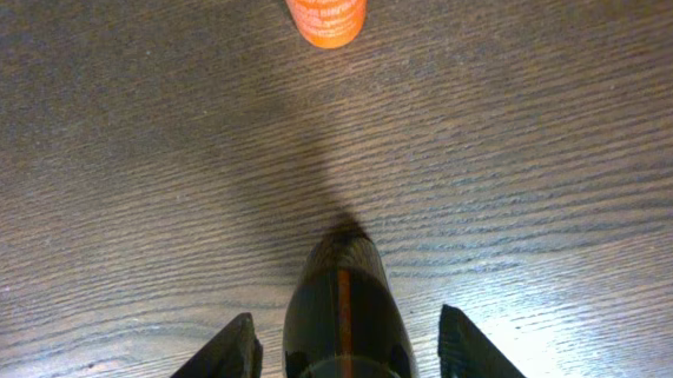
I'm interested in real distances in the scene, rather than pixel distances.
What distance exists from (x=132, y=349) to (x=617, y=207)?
0.216 meters

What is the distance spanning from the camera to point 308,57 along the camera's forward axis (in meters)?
0.152

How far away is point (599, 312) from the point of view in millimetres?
160

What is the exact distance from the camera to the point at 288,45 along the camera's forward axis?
152 millimetres

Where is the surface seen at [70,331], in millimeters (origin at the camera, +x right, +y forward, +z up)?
(-120, 169, -65)

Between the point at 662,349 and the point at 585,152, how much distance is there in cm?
9.2

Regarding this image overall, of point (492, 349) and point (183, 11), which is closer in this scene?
point (492, 349)

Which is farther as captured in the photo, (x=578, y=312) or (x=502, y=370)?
(x=578, y=312)

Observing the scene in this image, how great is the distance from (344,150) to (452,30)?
0.062 meters

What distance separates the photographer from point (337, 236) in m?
0.160

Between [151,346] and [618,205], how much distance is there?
208 mm

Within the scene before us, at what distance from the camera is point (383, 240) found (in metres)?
0.160

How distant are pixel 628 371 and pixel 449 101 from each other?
13.9cm

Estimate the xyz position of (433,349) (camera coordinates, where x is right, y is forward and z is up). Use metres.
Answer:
(0.042, 0.165, -0.069)

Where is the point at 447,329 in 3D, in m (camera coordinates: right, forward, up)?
(0.025, 0.086, -0.032)

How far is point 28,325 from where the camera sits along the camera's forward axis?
0.555ft

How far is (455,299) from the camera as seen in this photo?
0.530 ft

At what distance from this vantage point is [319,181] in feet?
0.517

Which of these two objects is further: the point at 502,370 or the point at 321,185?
the point at 321,185

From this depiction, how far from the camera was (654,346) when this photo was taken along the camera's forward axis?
161 millimetres

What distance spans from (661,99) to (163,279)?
0.709 feet
